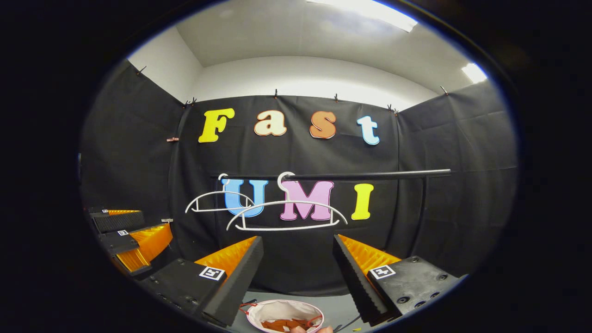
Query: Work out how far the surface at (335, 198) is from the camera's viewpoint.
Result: Approximately 962 millimeters.
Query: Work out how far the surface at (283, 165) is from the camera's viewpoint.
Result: Approximately 1004 millimeters.
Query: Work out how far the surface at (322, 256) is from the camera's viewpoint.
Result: Approximately 866 millimeters.
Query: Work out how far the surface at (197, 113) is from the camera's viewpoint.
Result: Approximately 1016 millimeters.
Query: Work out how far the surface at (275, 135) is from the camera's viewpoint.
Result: Approximately 1049 millimeters.
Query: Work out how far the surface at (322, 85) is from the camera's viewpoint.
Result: Approximately 1328 millimeters.
